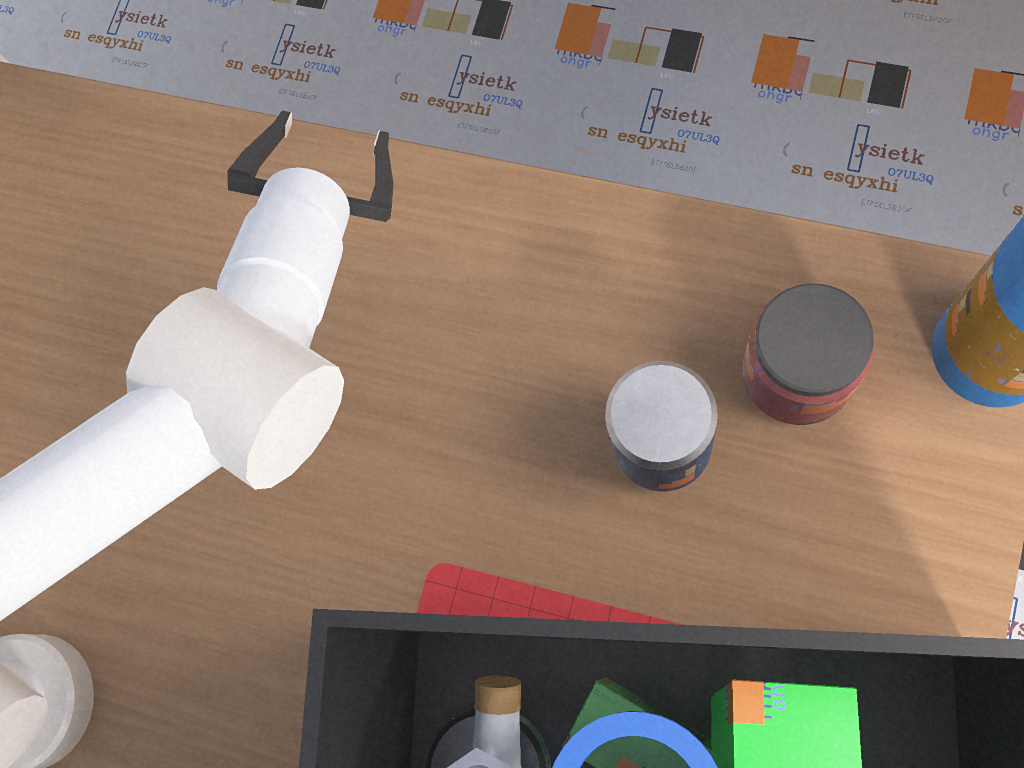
the depth at the jar at pixel (807, 353)? 698 mm
Say the depth of the can at pixel (661, 425). 687 mm
Could you work out the distance between the point at (683, 388) and the point at (447, 762)? 306 mm
Checking: how far is the point at (683, 388) from my camera right now? 691 mm
please estimate depth for the point at (447, 762) 723 mm
